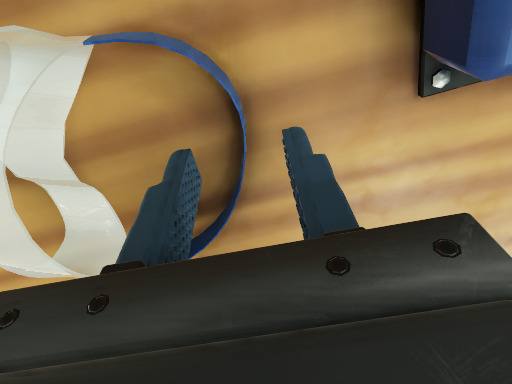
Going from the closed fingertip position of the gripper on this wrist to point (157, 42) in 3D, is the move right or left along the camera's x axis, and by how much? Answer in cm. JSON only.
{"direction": "left", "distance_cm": 3.8}

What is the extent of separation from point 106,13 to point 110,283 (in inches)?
6.48

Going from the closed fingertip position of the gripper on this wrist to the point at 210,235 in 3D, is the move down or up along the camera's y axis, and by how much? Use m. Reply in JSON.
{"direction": "down", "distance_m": 0.053}

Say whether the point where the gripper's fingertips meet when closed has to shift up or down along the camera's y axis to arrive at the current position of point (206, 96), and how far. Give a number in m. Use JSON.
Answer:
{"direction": "up", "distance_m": 0.044}

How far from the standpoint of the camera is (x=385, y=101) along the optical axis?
0.205 m

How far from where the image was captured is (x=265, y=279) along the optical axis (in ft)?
0.198

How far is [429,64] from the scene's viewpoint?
0.186 metres

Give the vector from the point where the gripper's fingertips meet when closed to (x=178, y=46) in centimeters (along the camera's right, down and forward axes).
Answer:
(-3.1, -5.6, 0.1)

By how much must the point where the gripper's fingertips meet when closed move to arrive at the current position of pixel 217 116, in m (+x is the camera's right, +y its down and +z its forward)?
(-0.018, -0.033, 0.055)

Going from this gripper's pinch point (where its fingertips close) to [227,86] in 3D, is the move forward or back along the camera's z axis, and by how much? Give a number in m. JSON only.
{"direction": "forward", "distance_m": 0.019}

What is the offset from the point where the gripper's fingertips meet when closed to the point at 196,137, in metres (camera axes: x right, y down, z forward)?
(-0.034, -0.021, 0.063)

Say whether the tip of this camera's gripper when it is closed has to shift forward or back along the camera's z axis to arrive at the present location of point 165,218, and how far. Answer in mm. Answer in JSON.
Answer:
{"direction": "back", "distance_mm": 46}

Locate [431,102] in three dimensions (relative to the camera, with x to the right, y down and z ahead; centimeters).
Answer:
(12.0, -6.1, 20.7)

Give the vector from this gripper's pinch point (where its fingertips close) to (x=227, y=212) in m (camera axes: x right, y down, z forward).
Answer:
(-0.014, 0.034, 0.085)

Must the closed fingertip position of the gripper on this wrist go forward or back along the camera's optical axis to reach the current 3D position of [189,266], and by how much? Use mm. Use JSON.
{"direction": "back", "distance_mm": 84}

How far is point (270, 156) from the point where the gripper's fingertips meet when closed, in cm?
7.7

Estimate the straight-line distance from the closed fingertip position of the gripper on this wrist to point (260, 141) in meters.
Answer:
0.070

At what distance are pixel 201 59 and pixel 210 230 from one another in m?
0.133

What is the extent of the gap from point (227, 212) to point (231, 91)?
0.319ft

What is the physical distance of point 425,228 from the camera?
0.063 meters
